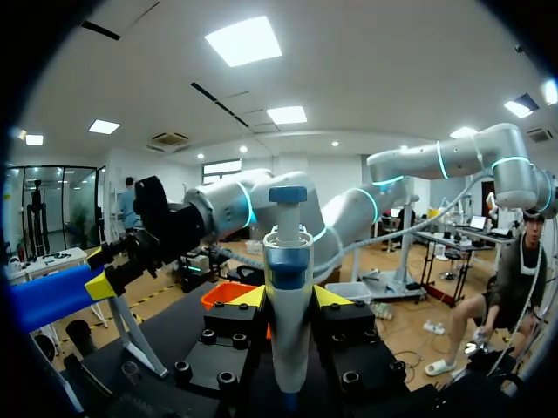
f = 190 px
Quick sanity check: the surface at (x=188, y=138) more than 2 metres out from the camera? Return JSON.
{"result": true}

From where the camera sits, does the surface at (x=392, y=142) lie nearer than the surface at (x=374, y=73)? Return JSON.
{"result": false}

Could you estimate how far the surface at (x=296, y=69) is from the camera in m? Return JSON.
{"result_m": 1.61}

How far off is the surface at (x=418, y=186) from whoever took this picture in m? Return JSON.
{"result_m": 4.61}

